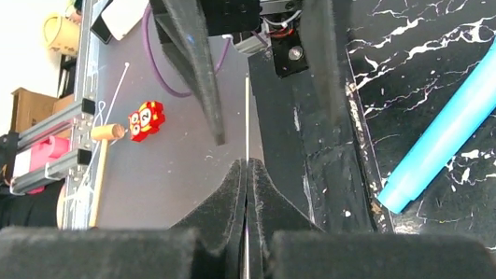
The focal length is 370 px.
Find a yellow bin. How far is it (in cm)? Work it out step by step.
Location: (61, 33)
Edges: (58, 51), (63, 16)
Apparent size = sqrt((63 - 58)^2 + (51 - 16)^2) = 35 px
Physical size ≈ 23.0 cm
Distance from the camera = focal length * physical size / apparent size = 370 * 23.0 / 35 = 243.1 cm
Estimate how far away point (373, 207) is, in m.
0.384
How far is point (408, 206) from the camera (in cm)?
36.1
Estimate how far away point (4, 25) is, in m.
2.295
